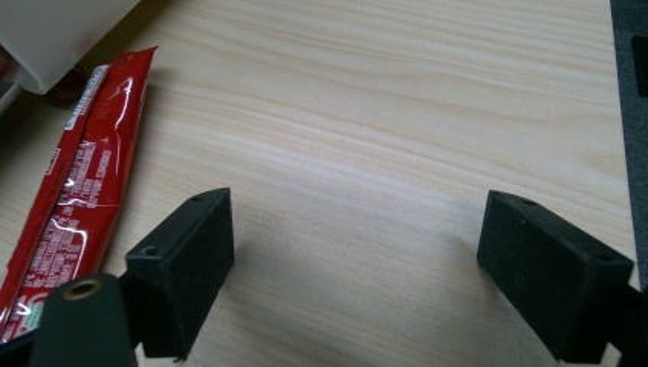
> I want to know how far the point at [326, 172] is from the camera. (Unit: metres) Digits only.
0.116
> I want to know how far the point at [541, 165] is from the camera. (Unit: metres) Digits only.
0.118
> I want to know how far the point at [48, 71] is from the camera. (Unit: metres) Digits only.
0.108
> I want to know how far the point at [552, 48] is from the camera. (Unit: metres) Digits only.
0.150
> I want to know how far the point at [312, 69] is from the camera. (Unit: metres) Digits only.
0.141
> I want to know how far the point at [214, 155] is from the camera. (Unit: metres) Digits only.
0.120
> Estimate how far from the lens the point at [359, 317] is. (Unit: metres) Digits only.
0.093
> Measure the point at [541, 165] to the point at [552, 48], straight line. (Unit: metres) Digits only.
0.068
